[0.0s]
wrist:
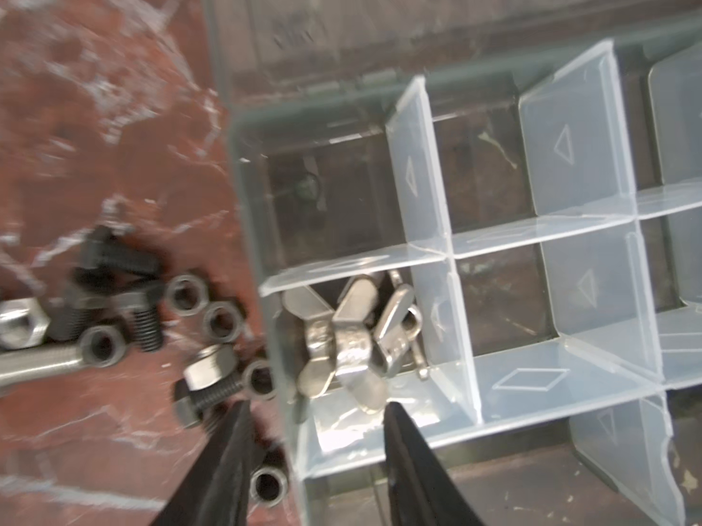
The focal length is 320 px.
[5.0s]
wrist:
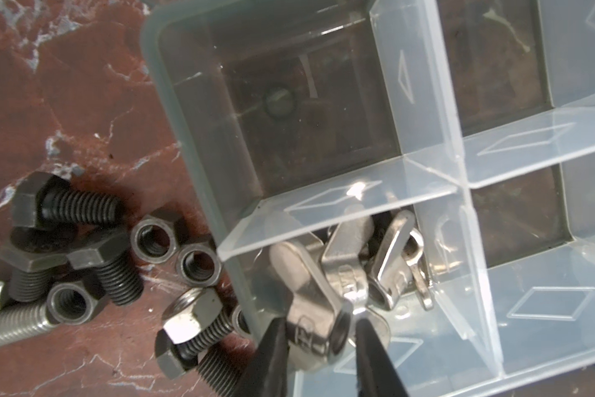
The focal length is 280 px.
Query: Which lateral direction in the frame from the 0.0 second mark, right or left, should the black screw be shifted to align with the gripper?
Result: right
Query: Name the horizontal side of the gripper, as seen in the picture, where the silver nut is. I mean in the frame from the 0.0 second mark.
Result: left
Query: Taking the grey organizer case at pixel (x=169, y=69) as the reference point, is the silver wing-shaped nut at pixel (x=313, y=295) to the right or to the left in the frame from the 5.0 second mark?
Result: right
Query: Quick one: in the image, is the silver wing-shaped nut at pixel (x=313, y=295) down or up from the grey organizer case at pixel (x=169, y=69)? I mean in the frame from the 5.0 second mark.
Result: down
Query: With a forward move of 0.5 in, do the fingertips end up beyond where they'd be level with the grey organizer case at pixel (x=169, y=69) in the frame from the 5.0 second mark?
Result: No
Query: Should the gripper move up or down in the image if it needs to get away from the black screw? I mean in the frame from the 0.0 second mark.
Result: down
